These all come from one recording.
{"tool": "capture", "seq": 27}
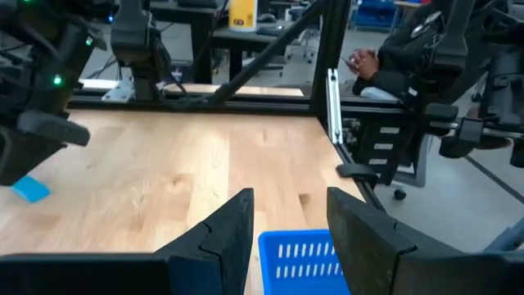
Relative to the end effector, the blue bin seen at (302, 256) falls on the right.
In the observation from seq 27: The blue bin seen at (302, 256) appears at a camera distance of 23.5 centimeters.
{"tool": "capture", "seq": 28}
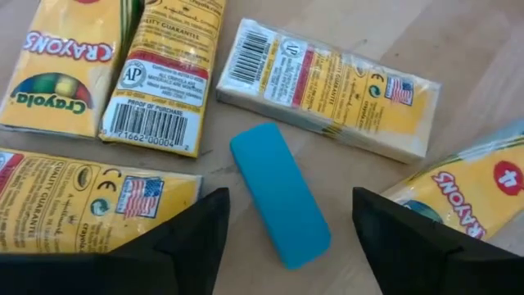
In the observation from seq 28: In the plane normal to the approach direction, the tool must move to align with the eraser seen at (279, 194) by 0.5 centimeters to the left and 0.9 centimeters up.
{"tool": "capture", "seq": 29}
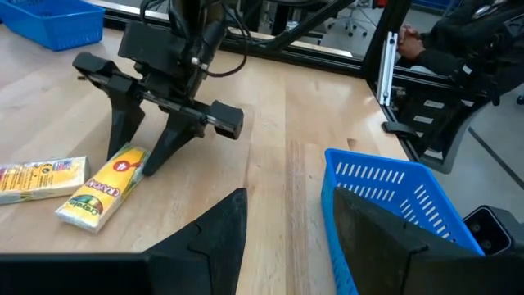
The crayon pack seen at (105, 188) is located 19.1 centimeters from the end effector's fingertips.
